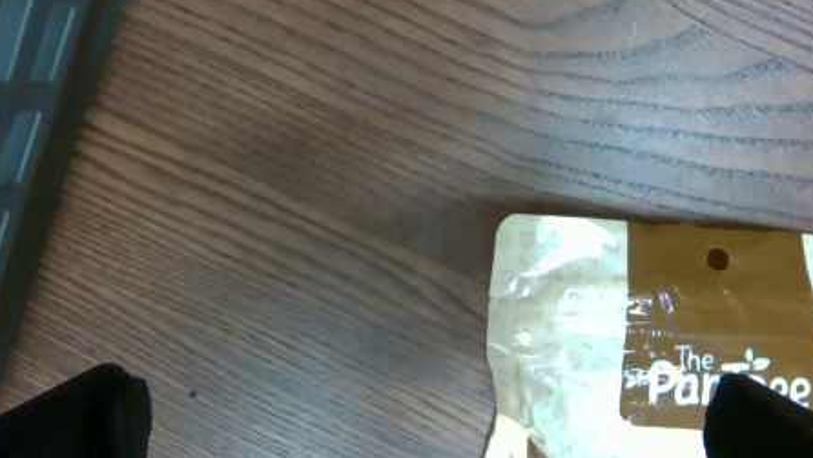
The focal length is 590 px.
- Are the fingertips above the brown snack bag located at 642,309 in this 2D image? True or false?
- false
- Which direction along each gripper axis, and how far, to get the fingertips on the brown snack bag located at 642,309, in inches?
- right by 2.9 in, down by 1.8 in, forward by 3.3 in
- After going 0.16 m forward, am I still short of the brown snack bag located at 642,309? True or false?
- false
